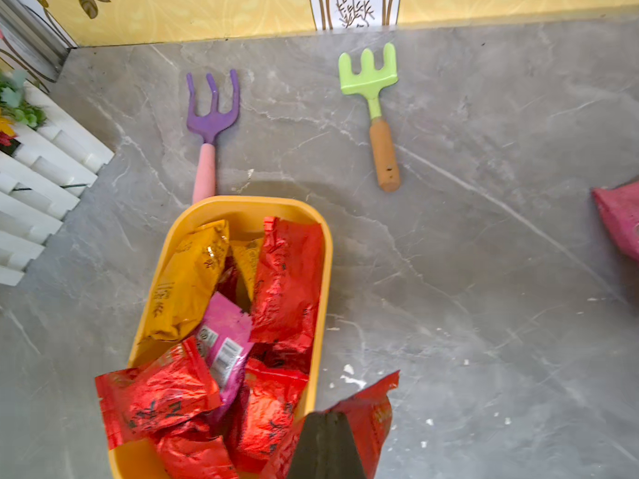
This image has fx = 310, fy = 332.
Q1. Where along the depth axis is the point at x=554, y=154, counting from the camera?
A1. 34.1 cm

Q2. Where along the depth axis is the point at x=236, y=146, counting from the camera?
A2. 41.2 cm

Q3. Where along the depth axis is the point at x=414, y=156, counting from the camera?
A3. 36.6 cm

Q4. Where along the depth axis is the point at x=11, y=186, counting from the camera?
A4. 35.3 cm

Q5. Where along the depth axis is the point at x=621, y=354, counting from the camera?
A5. 26.5 cm

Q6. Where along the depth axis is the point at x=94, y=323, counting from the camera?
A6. 35.3 cm

